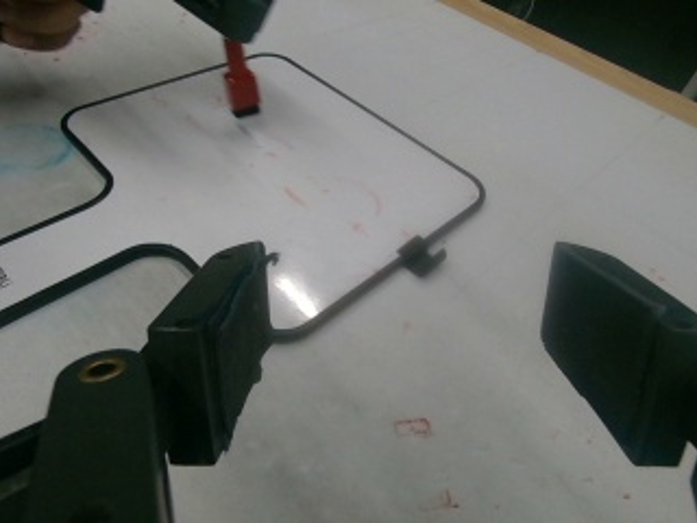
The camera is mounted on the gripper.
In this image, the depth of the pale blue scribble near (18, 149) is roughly 261 millimeters.
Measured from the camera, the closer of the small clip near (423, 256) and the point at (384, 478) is the point at (384, 478).
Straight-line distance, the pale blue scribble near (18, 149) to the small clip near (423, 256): 224 millimeters.
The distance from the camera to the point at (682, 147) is 334 millimeters.
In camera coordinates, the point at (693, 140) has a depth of 342 millimeters.
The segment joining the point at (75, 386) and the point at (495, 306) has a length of 188 millimeters.
